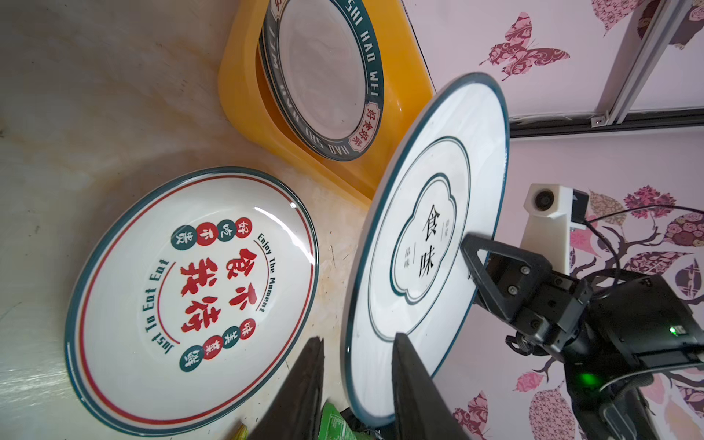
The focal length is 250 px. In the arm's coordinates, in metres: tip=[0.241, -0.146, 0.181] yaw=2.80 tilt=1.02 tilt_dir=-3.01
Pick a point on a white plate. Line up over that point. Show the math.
White plate: at (194, 292)
Spot straight below the gripper: (173, 274)
Error right in the picture ≈ 0.015 m
Error up in the picture ≈ -0.018 m
Picture right, in the arm's axes = (cos(yaw), sin(yaw)) = (cos(2.80), sin(2.80)) = (-0.942, 0.335)
Picture up, in the arm's axes = (-sin(yaw), cos(yaw)) = (-0.335, -0.942)
Move = error right × picture right + error up × picture up = 0.015 × (-0.942, 0.335) + (-0.018) × (-0.335, -0.942) = (-0.008, 0.022) m
Target = tip + move = (0.241, -0.146) + (-0.008, 0.022) = (0.233, -0.124) m
Length of the move = √((-0.008)² + 0.022²) = 0.023 m
Lined up before the move (within 0.02 m)? 0.023 ≥ 0.02, so no
